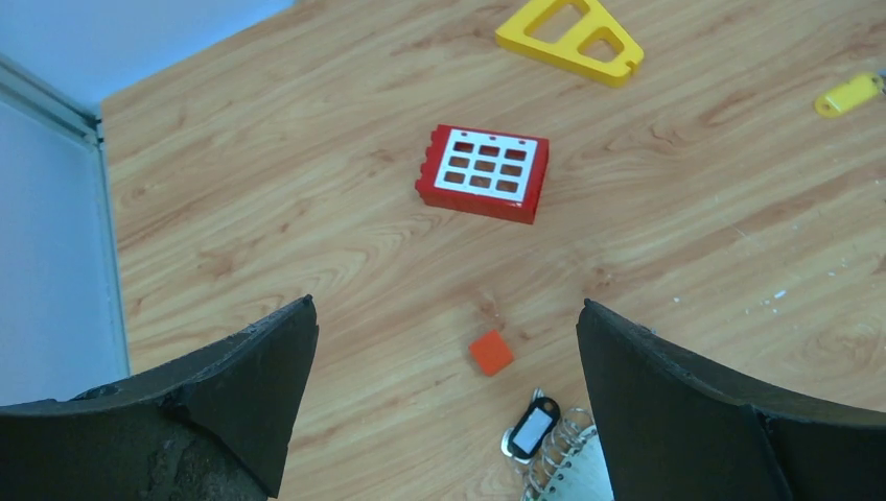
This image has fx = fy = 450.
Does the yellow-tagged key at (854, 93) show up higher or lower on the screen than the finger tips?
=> higher
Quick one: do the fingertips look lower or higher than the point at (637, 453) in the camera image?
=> higher
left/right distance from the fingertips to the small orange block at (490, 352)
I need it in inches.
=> 1.2 to the right
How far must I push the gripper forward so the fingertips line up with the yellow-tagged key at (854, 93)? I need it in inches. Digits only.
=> 9.5
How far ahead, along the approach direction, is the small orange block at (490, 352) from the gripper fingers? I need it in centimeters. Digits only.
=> 7.1
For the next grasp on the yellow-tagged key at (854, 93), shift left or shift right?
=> right
